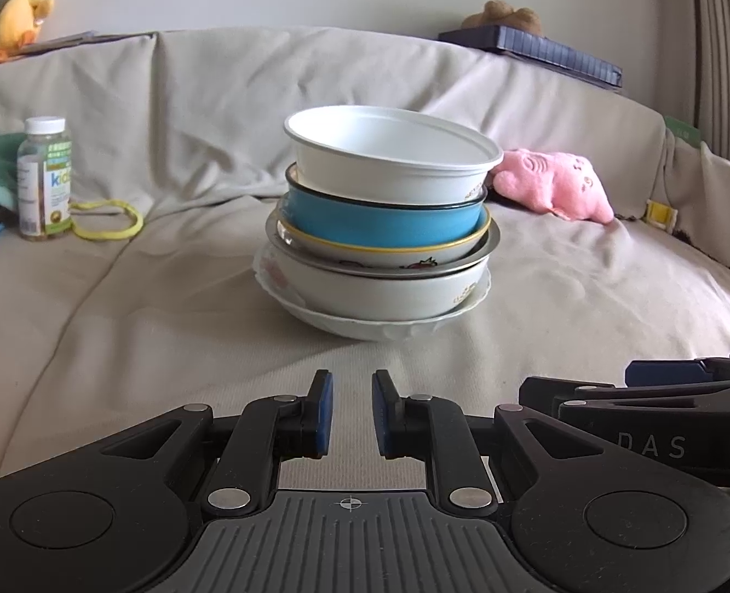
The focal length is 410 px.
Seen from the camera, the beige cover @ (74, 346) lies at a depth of 0.27 m.
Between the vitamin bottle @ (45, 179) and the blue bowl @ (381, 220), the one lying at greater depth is the vitamin bottle.
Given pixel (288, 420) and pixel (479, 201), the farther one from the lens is pixel (479, 201).
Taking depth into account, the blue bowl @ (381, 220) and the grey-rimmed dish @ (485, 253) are 0.08 m apart.
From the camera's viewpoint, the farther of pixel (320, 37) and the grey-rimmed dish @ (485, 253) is pixel (320, 37).
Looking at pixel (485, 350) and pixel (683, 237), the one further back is pixel (683, 237).
